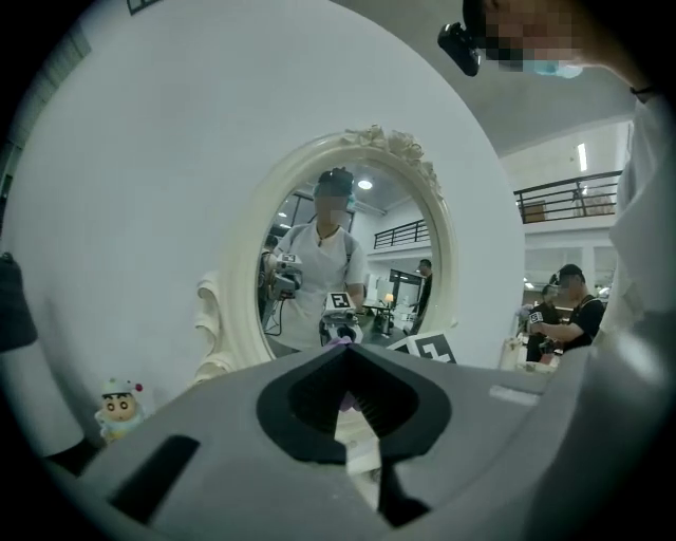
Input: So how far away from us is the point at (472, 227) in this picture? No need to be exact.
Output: The point at (472, 227) sits about 462 millimetres away.
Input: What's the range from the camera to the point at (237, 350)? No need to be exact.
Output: Depth: 219 millimetres.
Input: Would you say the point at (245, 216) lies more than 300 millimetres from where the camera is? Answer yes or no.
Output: no
